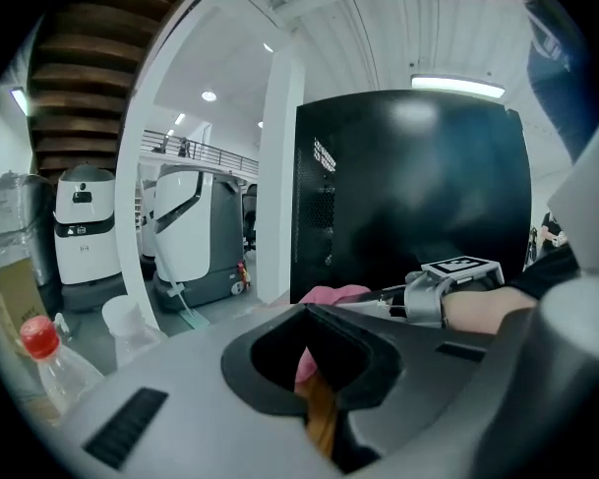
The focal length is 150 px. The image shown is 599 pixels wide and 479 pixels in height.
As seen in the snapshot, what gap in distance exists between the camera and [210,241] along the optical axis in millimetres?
1023

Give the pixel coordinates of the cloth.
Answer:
(329, 296)

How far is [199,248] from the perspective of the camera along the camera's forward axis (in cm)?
95.4

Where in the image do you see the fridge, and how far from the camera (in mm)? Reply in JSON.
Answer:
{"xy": [408, 181], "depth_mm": 154}

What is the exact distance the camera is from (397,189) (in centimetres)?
16.2

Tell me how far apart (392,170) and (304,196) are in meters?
0.13

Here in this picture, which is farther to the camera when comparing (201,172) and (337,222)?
(201,172)

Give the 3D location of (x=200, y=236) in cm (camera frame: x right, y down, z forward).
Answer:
(-71.0, -1.4, 95.4)

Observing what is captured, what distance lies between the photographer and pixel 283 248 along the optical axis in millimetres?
1081

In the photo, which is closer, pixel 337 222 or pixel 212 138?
pixel 337 222

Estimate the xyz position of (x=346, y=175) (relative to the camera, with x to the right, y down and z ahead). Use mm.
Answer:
(66, -89, 191)

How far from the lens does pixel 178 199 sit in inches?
32.21

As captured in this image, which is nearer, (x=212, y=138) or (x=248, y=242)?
(x=248, y=242)

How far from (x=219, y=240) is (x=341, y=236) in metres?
1.11

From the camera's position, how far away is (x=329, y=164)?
19.9 cm

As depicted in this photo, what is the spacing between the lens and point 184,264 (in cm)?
87.7

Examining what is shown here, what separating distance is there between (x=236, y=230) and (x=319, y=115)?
1.16m

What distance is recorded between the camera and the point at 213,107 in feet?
12.53

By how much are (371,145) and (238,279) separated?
1335 millimetres
